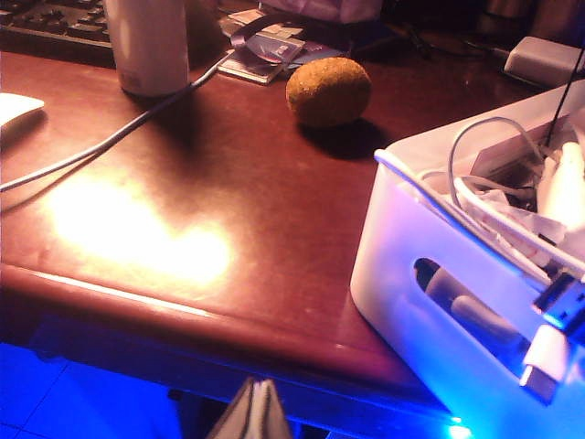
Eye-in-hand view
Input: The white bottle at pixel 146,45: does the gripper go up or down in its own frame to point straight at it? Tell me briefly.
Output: Go up.
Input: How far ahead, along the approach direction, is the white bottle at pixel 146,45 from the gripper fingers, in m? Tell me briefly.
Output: Close to 0.318 meters.
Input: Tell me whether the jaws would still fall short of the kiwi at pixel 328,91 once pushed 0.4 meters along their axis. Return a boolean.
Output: False
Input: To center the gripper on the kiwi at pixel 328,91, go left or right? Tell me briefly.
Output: Right, I think.
